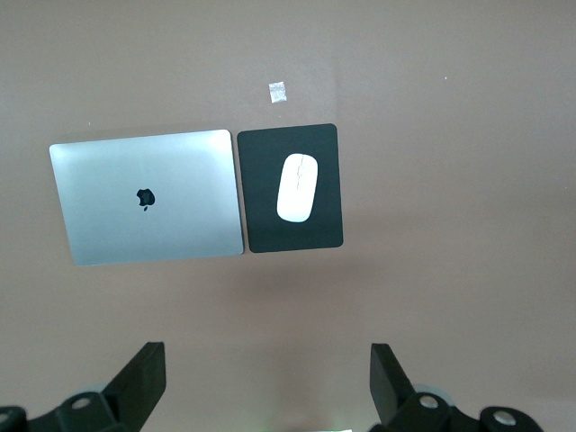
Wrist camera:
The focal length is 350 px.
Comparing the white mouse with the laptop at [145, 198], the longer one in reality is the laptop.
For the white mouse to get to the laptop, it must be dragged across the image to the left.
